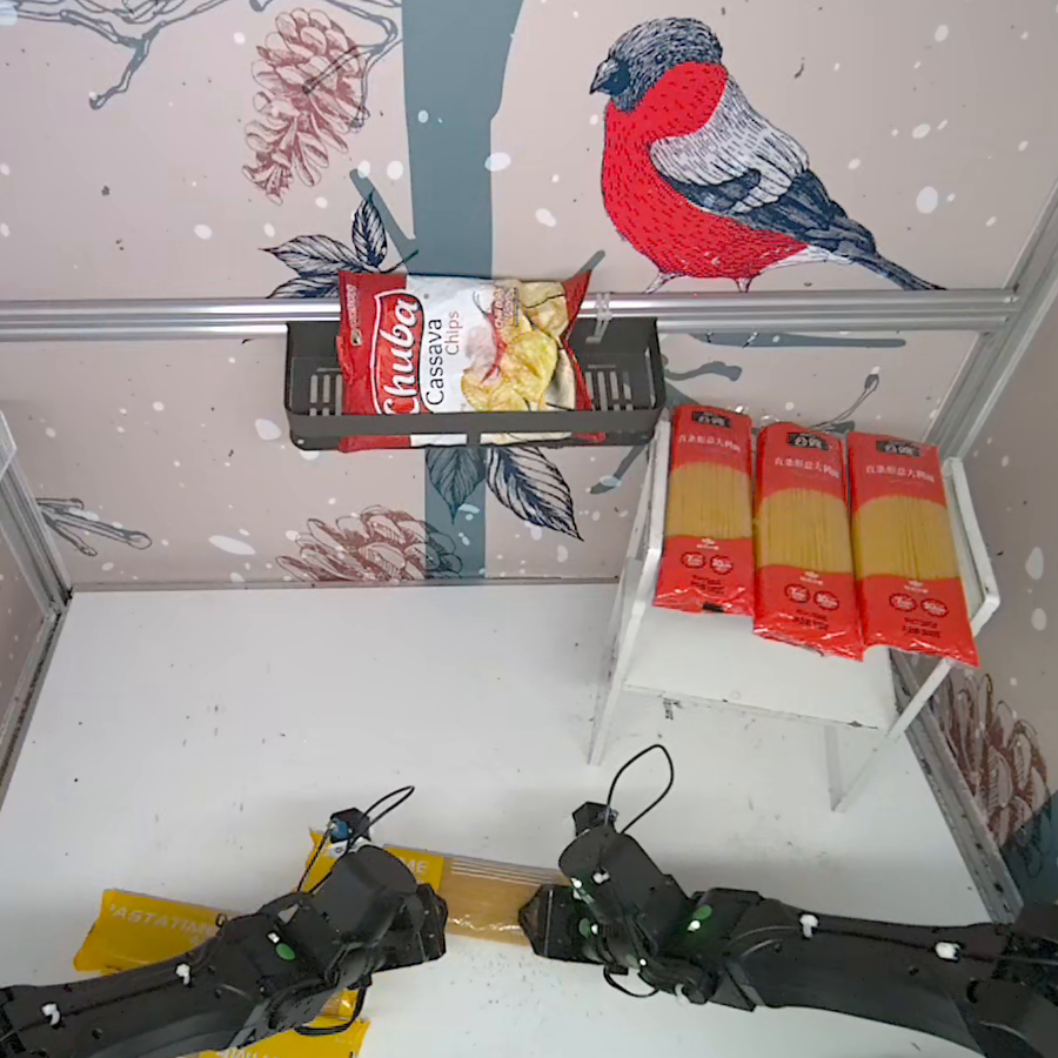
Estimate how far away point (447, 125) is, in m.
0.846
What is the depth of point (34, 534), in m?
1.195
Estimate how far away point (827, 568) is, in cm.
75.0
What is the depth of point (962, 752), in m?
1.081
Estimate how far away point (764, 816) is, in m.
0.993
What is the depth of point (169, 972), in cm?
55.7
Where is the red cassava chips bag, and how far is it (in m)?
(404, 342), 0.885 m
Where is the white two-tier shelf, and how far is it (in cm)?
(864, 702), 90.1 cm
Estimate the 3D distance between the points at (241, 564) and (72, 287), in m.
0.433
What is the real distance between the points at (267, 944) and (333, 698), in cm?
49.6
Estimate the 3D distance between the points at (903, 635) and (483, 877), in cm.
47.3
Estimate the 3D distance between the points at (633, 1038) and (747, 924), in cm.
28.6
